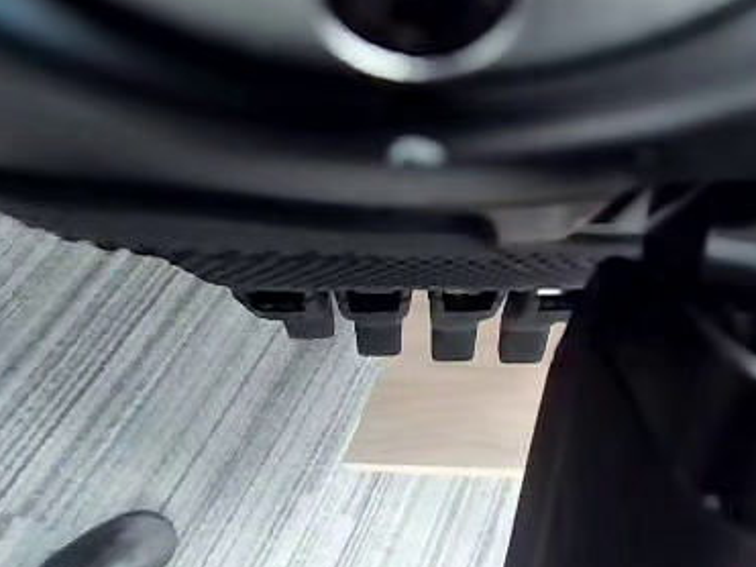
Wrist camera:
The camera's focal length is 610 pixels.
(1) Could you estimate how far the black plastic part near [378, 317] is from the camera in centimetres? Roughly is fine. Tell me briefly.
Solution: The z-distance from the camera to the black plastic part near [378, 317] is 13 centimetres.
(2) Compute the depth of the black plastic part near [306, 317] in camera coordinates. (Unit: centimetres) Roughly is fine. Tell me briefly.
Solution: The black plastic part near [306, 317] has a depth from the camera of 13 centimetres.
